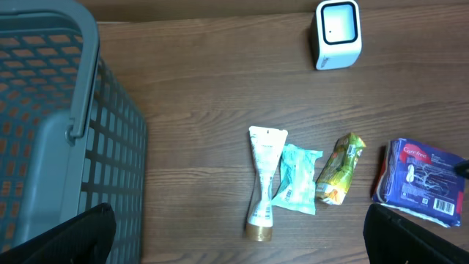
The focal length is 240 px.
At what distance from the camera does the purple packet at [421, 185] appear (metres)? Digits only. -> 0.411
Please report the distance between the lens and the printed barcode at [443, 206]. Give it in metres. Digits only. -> 0.403
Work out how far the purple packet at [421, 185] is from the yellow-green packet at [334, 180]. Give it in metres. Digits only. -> 0.148
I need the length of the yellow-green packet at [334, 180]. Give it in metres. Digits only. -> 0.136
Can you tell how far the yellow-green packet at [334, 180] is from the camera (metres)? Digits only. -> 0.422
